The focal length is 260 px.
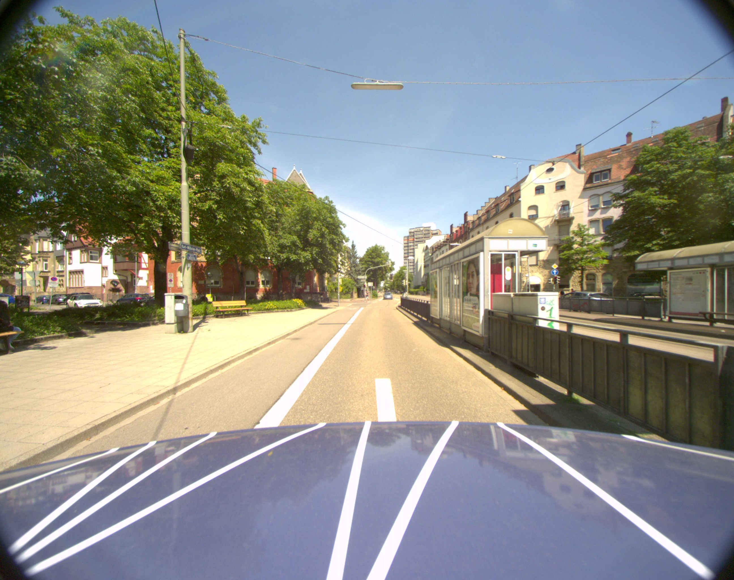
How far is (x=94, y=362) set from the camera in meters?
5.54

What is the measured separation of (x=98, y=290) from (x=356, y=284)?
43.5 meters

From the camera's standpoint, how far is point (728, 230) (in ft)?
48.9

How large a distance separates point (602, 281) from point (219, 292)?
49.2 meters

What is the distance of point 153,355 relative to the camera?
6364 mm

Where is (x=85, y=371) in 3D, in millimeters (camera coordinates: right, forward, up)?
(-5475, 4993, -1526)

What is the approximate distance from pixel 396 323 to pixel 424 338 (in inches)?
158

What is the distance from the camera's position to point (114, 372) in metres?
5.05

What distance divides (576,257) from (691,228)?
1910cm

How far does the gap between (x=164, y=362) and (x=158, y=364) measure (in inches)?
6.8

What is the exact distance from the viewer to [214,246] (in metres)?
19.6

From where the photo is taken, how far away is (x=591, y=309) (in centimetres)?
1436

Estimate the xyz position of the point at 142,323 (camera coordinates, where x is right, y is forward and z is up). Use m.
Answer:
(-9.09, 10.36, -1.24)

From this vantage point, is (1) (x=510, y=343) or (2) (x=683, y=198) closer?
(1) (x=510, y=343)

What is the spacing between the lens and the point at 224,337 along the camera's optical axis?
8.82 metres

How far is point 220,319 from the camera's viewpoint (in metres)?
13.3

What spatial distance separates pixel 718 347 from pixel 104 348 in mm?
16569

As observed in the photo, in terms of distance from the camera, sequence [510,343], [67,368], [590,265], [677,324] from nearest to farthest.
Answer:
[510,343]
[67,368]
[677,324]
[590,265]

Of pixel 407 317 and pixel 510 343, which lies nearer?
pixel 510 343

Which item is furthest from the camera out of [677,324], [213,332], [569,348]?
[677,324]

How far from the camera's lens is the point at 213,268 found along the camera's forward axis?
3190 centimetres

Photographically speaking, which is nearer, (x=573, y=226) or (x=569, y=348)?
(x=569, y=348)

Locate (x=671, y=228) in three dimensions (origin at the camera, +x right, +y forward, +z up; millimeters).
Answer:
(21720, 18489, 4595)
